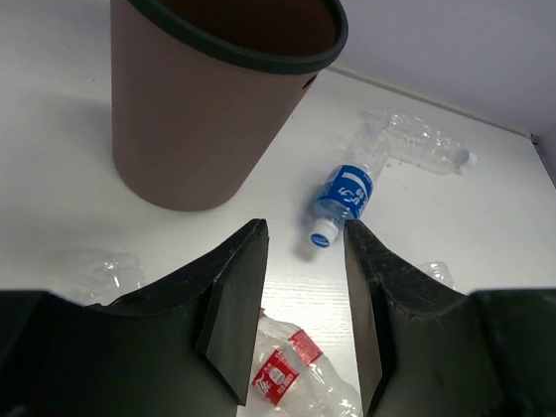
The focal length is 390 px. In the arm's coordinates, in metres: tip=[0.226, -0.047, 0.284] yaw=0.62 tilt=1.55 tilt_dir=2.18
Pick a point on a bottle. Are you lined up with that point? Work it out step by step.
Bottle: pixel (348, 188)
Where the gripper would land if lowered straight down: (180, 374)
Offset right in the picture ≈ 0.153 m
Offset up in the picture ≈ 0.220 m
Picture right, in the arm's axes = (cos(yaw), sin(yaw)) = (cos(0.62), sin(0.62)) = (0.814, 0.581)
Picture up, in the arm's axes = (-sin(yaw), cos(yaw)) = (-0.581, 0.814)
Move = offset right × picture right + offset up × picture up = 0.153 × (0.814, 0.581) + 0.220 × (-0.581, 0.814) = (-0.003, 0.268) m
Target = tip + move = (0.226, -0.047) + (-0.003, 0.268) = (0.223, 0.221) m
Distance to move = √((-0.003)² + 0.268²) = 0.268 m
Lined up (within 0.02 m)? 0.268 ≥ 0.02, so no
